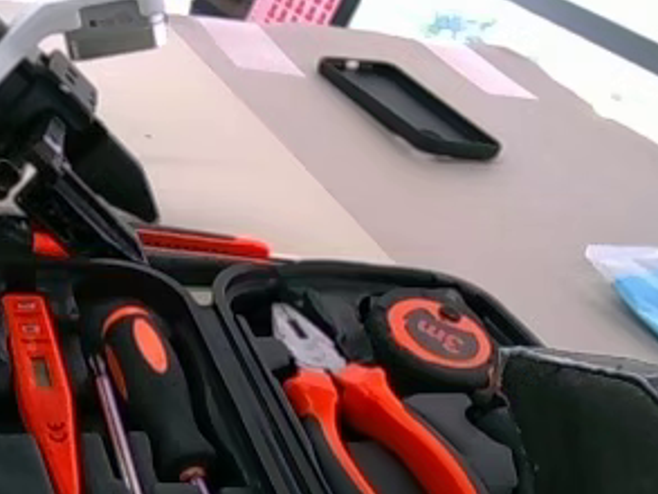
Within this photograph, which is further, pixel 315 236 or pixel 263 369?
pixel 315 236

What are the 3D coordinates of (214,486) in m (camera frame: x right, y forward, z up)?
(-0.036, 0.277, -0.076)

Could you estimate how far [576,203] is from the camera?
25.59 inches

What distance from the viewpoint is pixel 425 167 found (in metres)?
0.627

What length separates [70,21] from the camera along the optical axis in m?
0.340

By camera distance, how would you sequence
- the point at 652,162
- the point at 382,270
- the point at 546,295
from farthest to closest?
the point at 652,162 > the point at 546,295 > the point at 382,270

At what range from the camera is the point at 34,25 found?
337 millimetres

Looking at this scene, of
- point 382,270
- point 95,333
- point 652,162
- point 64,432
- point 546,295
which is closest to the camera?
point 64,432

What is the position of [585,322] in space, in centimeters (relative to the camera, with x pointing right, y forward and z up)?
(13.5, 50.4, -4.1)

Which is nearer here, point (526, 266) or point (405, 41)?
point (526, 266)

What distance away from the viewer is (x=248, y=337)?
326mm

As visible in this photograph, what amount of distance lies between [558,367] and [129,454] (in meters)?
0.197

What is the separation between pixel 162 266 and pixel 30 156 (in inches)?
3.07

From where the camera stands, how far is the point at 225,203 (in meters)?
0.488

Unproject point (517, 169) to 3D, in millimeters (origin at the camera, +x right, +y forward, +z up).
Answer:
(132, 675, 54)

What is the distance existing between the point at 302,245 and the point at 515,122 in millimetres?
351

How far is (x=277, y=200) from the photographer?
0.511 m

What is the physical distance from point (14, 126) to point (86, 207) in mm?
44

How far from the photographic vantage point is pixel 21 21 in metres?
0.337

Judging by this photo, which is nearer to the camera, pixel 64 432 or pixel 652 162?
pixel 64 432

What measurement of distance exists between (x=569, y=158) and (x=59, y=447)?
21.75 inches

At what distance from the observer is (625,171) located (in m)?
0.739
